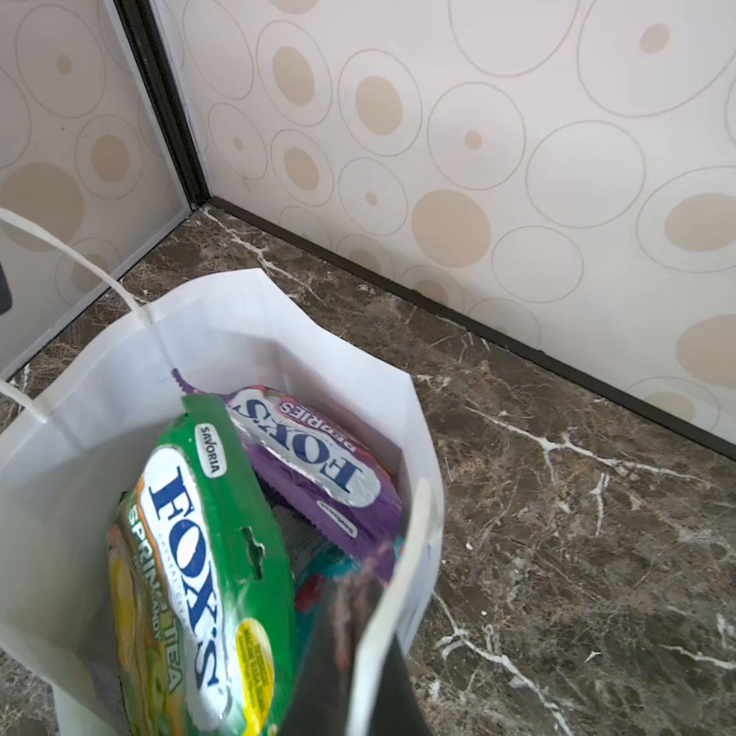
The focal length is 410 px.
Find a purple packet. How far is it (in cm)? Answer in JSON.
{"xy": [319, 468], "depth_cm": 20.0}
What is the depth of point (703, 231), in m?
0.377
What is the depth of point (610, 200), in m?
0.400
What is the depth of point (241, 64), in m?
0.503
